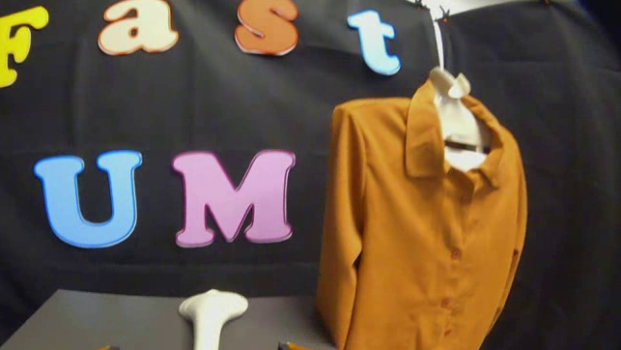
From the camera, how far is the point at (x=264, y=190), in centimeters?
94.7 cm
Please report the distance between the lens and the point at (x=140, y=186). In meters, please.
0.792 m
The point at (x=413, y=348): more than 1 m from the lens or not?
no
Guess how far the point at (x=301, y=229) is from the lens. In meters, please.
1.009 m
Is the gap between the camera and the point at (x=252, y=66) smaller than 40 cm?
no
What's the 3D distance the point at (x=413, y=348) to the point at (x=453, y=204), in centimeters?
28.0 cm
